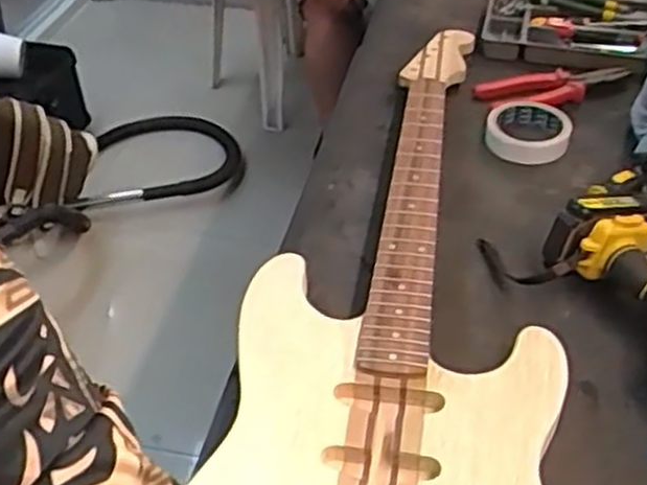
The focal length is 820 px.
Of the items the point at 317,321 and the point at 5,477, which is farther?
the point at 317,321

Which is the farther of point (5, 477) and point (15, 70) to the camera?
point (15, 70)

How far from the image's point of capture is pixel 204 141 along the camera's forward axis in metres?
2.260

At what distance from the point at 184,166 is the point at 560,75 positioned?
1312 millimetres

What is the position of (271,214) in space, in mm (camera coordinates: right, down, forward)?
(-119, -63, 1862)

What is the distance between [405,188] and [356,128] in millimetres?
212

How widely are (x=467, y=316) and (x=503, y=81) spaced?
0.396m

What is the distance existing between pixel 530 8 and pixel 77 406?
97.1 centimetres

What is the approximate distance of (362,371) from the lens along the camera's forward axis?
2.142ft

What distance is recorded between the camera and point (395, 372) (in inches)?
25.55

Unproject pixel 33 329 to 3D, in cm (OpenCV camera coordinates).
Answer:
(-11.9, 3.6, 33.6)

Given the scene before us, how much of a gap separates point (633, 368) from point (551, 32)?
563 mm

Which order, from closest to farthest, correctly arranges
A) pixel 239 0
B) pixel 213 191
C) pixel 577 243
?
pixel 577 243 → pixel 213 191 → pixel 239 0

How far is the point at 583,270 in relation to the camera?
722mm

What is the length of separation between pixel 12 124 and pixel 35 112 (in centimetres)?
8.5

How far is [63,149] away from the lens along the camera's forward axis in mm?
1902

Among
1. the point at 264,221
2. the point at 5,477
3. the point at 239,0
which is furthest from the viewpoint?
the point at 239,0

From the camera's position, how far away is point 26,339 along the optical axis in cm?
33.0

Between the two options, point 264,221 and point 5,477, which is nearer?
point 5,477

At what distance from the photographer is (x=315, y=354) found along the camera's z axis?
0.680 metres

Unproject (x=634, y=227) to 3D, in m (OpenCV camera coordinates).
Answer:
(0.271, -0.013, 0.714)

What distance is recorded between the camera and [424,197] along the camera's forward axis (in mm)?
809

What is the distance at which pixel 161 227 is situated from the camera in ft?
6.373
